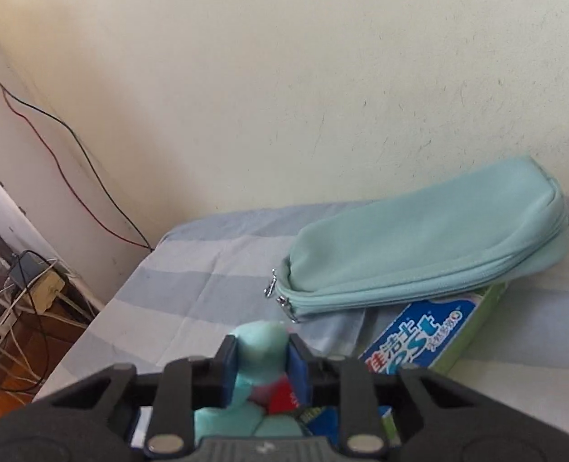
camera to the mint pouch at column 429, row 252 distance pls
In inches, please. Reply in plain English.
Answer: Close to 7.2 in.
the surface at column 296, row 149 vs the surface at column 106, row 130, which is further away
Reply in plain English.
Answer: The surface at column 106, row 130 is further.
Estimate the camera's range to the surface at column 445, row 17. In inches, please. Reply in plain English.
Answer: I'd estimate 7.2 in.
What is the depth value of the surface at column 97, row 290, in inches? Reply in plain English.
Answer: Close to 22.3 in.
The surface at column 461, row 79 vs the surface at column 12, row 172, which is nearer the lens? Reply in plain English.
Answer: The surface at column 461, row 79 is nearer the lens.
